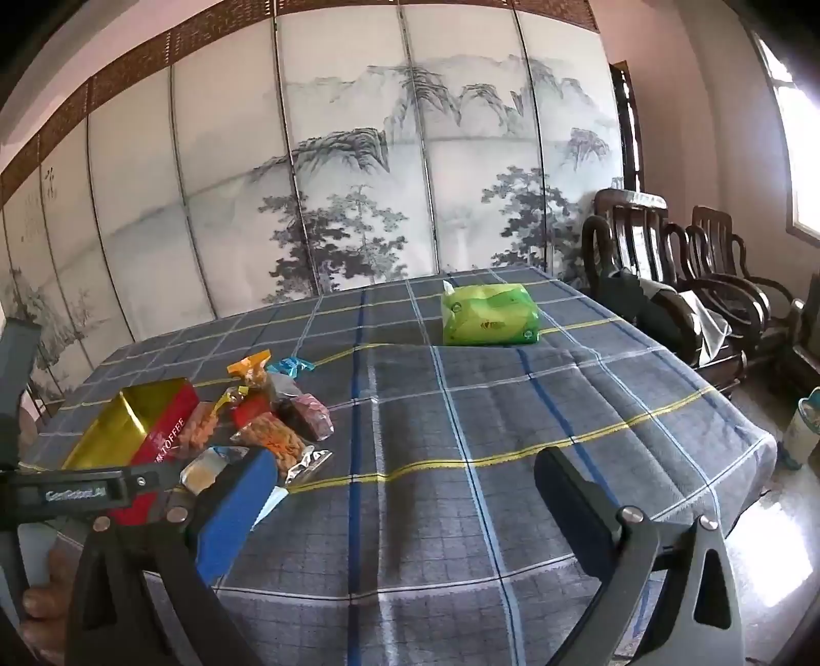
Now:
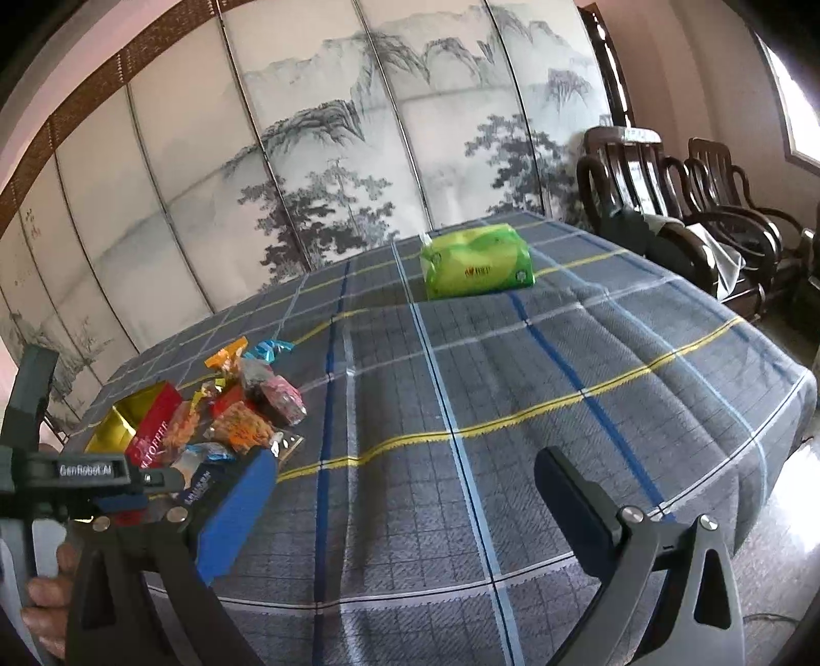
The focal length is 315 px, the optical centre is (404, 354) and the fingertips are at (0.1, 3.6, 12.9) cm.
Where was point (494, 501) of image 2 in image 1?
[501, 517]
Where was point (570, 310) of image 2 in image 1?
[567, 369]
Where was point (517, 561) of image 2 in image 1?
[519, 562]
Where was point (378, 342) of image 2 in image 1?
[403, 378]
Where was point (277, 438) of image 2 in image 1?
[308, 450]
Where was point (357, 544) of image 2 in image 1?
[390, 546]
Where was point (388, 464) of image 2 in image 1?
[415, 482]
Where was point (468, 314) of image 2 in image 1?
[481, 362]
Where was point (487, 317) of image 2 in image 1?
[498, 367]
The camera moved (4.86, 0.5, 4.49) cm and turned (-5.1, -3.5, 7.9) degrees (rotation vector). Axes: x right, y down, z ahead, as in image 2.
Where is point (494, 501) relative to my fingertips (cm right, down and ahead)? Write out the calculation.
Same point in image 1: (501, 517)
Lens distortion: too large to triangulate
Depth: about 16.9 cm
Right of the camera: about 5.5 cm
Down from the camera: about 8.9 cm
Offset = (right, down, depth) - fingertips = (5.5, 8.9, 16.9) - (0.1, 3.6, 12.9) = (5.4, 5.3, 4.0) cm
Between the fingers? no
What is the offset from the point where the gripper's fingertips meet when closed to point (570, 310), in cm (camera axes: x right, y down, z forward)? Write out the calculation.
Same point in image 1: (567, 369)
Lens distortion: too large to triangulate
Depth: about 29.5 cm
Right of the camera: about 17.4 cm
Down from the camera: about -4.6 cm
Offset = (right, down, depth) - fingertips = (17.4, -4.6, 29.5) - (0.1, 3.6, 12.9) = (17.3, -8.2, 16.6) cm
Between the fingers? no
